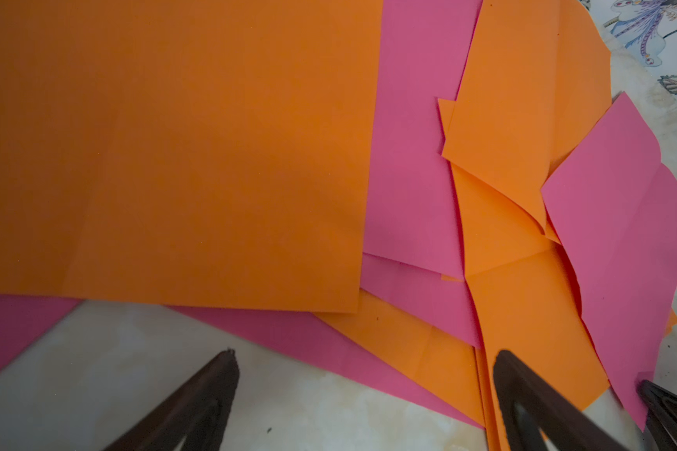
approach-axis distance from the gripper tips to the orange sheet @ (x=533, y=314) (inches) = 3
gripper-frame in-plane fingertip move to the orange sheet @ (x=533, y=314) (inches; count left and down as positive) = [-5, 2]
